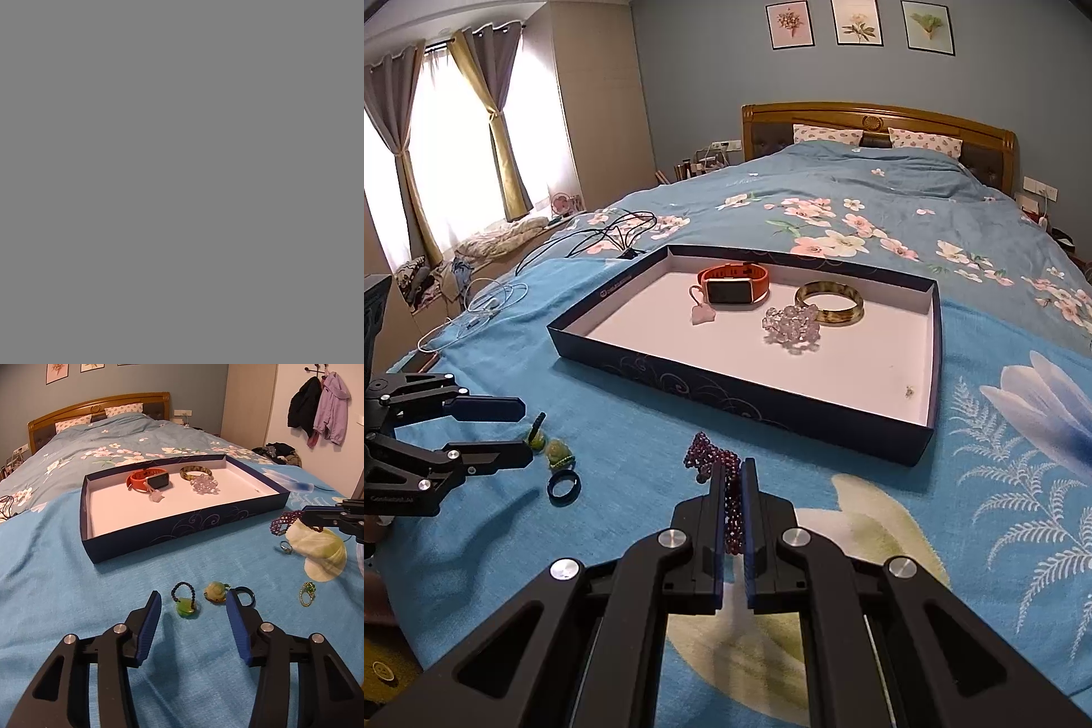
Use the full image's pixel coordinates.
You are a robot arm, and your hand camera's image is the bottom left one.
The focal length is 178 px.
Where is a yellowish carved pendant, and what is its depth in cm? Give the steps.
Location: (214, 590)
Edges: (212, 602), (218, 582)
Span in pixels = √((218 − 212)² + (602 − 582)²) = 21 px
Physical span ≈ 1.7 cm
Distance from the camera = focal length × physical span ÷ span in pixels = 178 × 1.7 ÷ 21 = 14.4 cm
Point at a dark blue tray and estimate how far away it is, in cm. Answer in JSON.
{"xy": [185, 533], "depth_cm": 19.6}
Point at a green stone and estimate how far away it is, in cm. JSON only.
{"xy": [307, 592], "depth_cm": 15.4}
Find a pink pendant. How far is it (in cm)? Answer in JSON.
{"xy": [155, 497], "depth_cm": 24.4}
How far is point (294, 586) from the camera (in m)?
0.159
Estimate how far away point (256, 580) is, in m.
0.163
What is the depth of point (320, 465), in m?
1.193
